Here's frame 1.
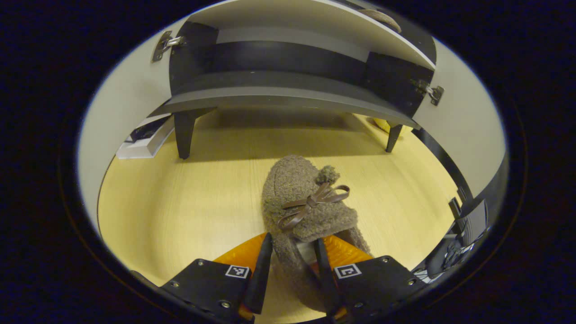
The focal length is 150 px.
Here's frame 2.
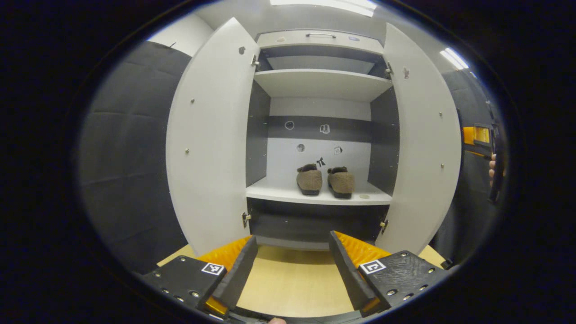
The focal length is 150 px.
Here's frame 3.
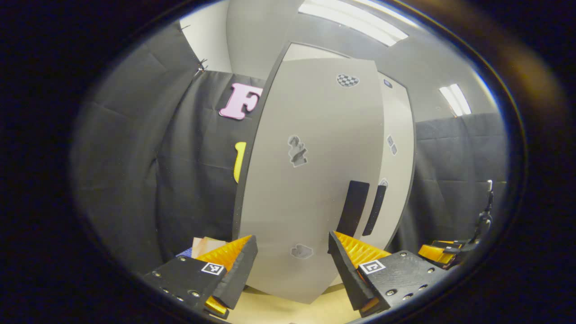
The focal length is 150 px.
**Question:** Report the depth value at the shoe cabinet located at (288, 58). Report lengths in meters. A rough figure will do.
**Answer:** Around 0.33 metres

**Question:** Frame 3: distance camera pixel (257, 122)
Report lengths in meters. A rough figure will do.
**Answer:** Around 0.32 metres

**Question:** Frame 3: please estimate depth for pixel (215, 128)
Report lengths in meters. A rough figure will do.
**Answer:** Around 0.81 metres

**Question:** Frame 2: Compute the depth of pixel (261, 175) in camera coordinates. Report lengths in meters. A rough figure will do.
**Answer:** Around 0.63 metres

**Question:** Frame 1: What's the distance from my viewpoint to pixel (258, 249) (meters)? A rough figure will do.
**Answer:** Around 0.09 metres

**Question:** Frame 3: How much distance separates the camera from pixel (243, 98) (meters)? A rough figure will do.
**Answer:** Around 0.89 metres

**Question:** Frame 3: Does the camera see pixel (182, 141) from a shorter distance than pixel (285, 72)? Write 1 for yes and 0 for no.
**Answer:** 0

